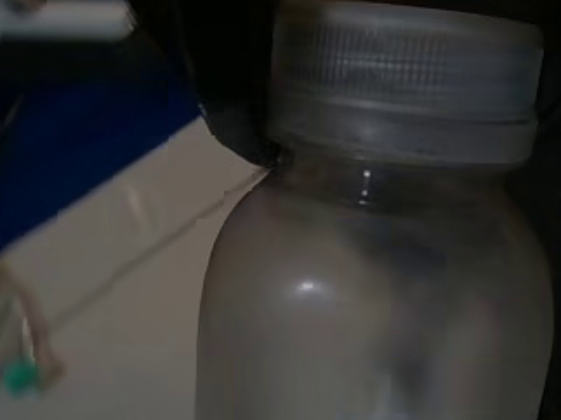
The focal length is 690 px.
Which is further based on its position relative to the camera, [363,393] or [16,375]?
[16,375]

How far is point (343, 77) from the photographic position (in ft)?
0.264

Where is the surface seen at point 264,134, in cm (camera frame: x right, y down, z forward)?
(-0.2, -1.0, 9.2)

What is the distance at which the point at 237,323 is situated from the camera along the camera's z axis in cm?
10.1

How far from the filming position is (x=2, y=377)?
559mm

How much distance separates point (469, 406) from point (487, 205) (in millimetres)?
32

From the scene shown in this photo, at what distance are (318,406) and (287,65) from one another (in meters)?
0.049

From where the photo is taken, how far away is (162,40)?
7.8 centimetres

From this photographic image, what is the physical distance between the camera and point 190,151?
2.165ft

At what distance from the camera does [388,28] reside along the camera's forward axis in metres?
0.079

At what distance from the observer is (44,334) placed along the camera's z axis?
577 millimetres

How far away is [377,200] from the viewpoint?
8.6 cm

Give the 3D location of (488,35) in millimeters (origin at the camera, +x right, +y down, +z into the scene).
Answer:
(24, -20, 77)

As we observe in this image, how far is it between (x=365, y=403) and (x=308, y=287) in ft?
0.067

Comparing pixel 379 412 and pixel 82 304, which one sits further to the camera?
pixel 82 304

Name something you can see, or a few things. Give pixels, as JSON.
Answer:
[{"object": "bottle", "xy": [370, 375]}]

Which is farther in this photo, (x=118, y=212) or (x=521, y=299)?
(x=118, y=212)

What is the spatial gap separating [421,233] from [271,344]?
2.7 centimetres
